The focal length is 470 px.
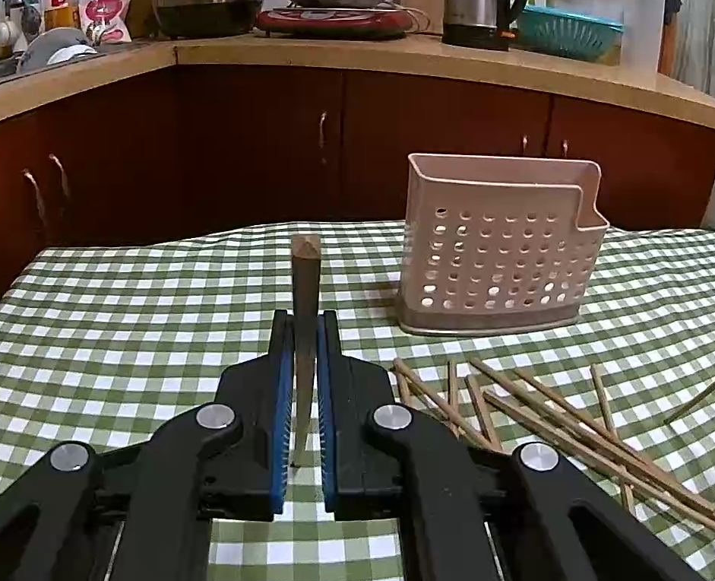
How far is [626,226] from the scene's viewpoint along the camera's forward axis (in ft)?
2.587

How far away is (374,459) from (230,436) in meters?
0.024

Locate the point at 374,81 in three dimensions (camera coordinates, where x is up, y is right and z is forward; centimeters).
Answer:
(35.8, 3.4, 75.4)

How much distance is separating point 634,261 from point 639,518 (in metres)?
0.381

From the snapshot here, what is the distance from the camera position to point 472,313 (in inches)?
16.14

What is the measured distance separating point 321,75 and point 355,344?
0.565 metres

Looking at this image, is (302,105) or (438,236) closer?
(438,236)

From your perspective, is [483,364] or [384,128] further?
[384,128]

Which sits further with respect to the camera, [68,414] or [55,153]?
[55,153]

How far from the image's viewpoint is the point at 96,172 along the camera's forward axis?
0.681 meters

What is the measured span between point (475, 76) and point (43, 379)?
0.731m

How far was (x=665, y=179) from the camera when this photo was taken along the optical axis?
718mm

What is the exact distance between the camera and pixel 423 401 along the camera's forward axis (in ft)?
1.164

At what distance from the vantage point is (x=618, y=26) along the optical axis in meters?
0.813

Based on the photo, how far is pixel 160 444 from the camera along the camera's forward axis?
6.6 centimetres

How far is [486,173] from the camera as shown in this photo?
1.300ft

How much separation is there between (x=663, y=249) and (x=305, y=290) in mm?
643

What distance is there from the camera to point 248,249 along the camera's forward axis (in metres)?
0.525

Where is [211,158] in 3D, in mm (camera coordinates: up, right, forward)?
(273, -305, 920)

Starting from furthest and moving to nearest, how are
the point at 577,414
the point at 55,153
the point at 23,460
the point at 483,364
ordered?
the point at 55,153 > the point at 483,364 > the point at 577,414 > the point at 23,460

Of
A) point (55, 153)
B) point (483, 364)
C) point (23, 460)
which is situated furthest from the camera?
point (55, 153)

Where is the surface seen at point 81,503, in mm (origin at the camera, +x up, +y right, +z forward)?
(-32, -37, 53)

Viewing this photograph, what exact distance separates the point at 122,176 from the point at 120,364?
1.746 feet
